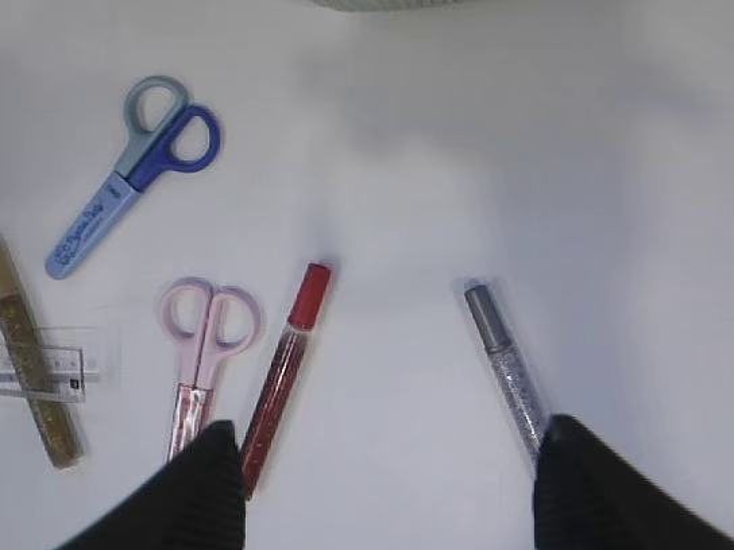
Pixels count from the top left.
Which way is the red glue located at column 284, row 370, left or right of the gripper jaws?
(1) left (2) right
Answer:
1
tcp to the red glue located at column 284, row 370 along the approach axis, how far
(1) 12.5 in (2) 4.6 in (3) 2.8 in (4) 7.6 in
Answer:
4
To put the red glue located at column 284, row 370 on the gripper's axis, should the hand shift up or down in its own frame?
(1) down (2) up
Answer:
1
